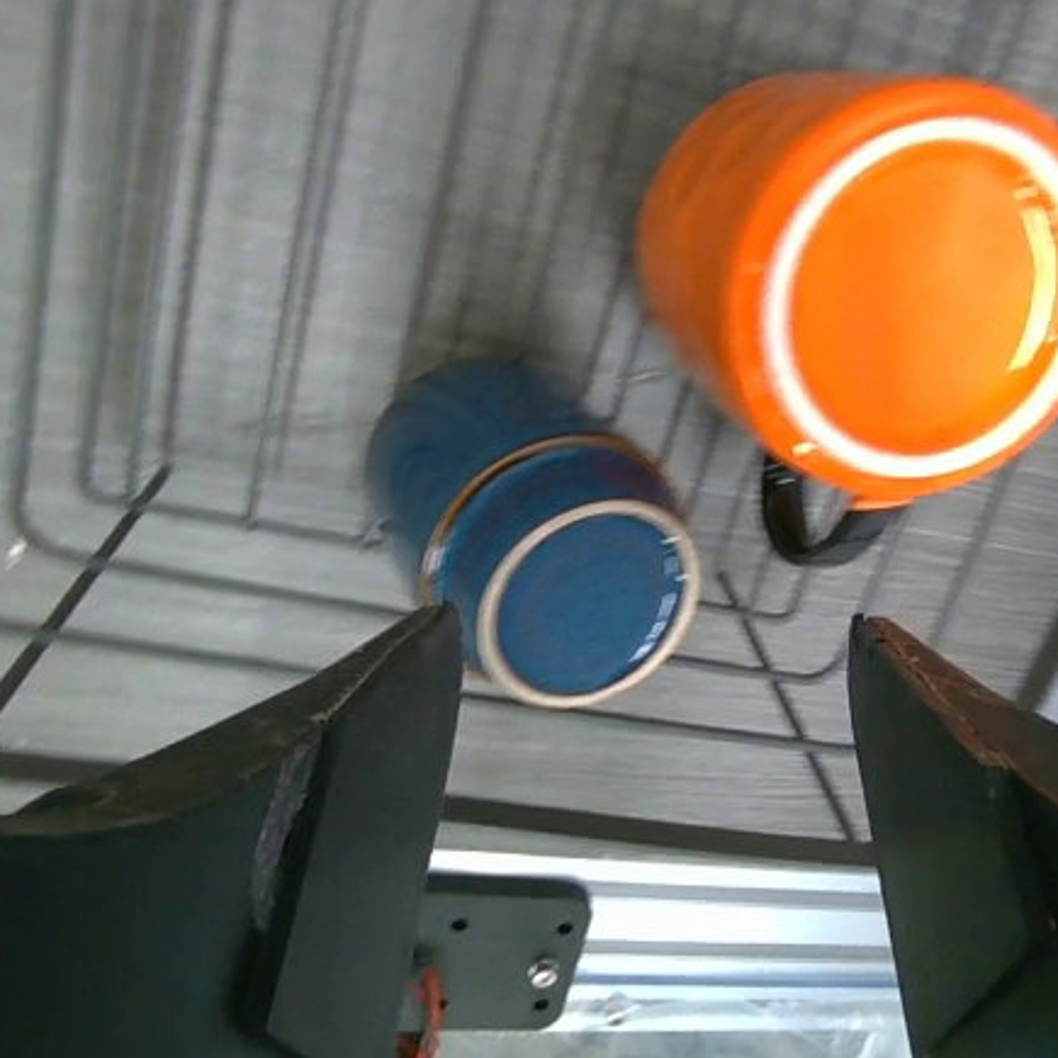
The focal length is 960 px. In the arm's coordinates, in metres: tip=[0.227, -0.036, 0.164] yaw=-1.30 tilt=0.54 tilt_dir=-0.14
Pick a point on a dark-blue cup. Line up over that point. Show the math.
Dark-blue cup: at (529, 516)
Going straight down, the gripper lands at: (601, 517)
Error right in the image ≈ -0.014 m
Error up in the image ≈ 0.001 m
Image right, in the arm's axes = (cos(yaw), sin(yaw)) = (cos(-1.30), sin(-1.30)) = (0.267, -0.964)
Image up, in the arm's axes = (-sin(yaw), cos(yaw)) = (0.964, 0.267)
Move = error right * image right + error up * image up = -0.014 * (0.267, -0.964) + 0.001 * (0.964, 0.267) = (-0.003, 0.014) m
New position = tip + move = (0.227, -0.036) + (-0.003, 0.014) = (0.224, -0.022) m
Length of the move = sqrt((-0.003)^2 + 0.014^2) = 0.014 m
Lined up before the move (within 0.02 m)? 0.014 < 0.02, so yes
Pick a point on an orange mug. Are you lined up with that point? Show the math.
Orange mug: at (879, 249)
Going straight down, the gripper lands at: (601, 517)
Error right in the image ≈ 0.052 m
Error up in the image ≈ 0.052 m
Image right, in the arm's axes = (cos(yaw), sin(yaw)) = (cos(-1.30), sin(-1.30)) = (0.267, -0.964)
Image up, in the arm's axes = (-sin(yaw), cos(yaw)) = (0.964, 0.267)
Move = error right * image right + error up * image up = 0.052 * (0.267, -0.964) + 0.052 * (0.964, 0.267) = (0.064, -0.036) m
New position = tip + move = (0.227, -0.036) + (0.064, -0.036) = (0.291, -0.072) m
Length of the move = sqrt(0.064^2 + (-0.036)^2) = 0.073 m
Lined up (within 0.02 m)? 0.073 >= 0.02, so no
